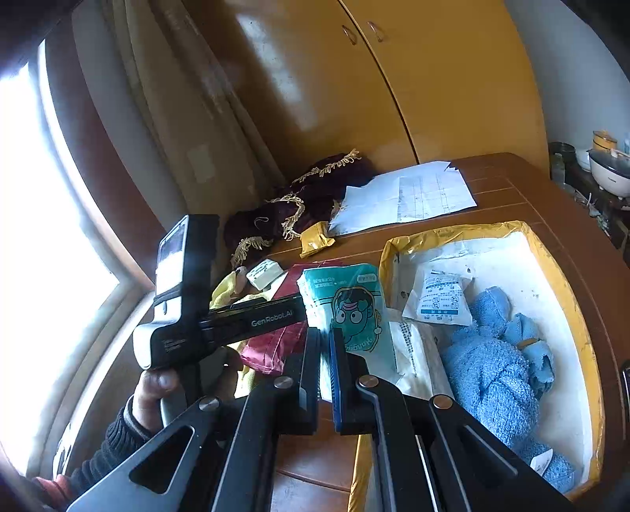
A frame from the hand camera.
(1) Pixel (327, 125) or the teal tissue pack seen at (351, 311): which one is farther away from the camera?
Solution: Pixel (327, 125)
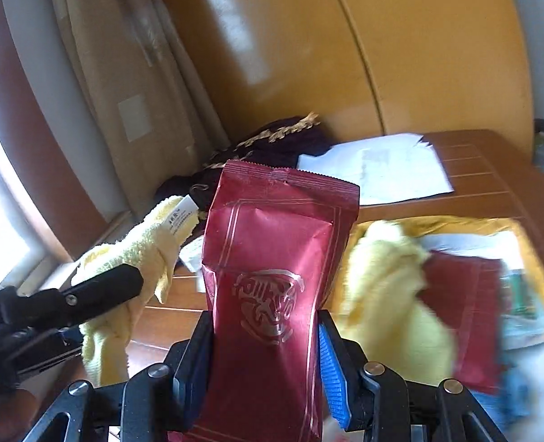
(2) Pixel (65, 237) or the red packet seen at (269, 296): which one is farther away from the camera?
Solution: Pixel (65, 237)
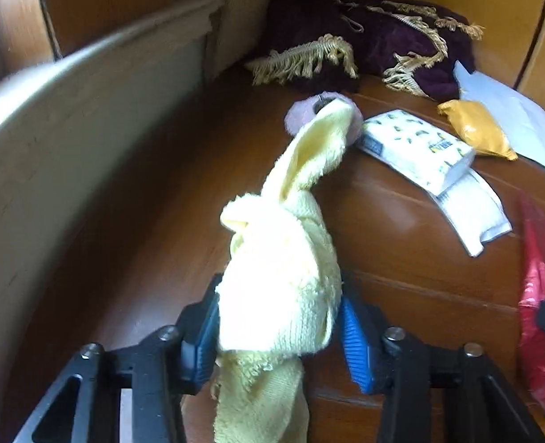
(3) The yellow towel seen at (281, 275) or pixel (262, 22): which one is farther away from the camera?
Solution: Pixel (262, 22)
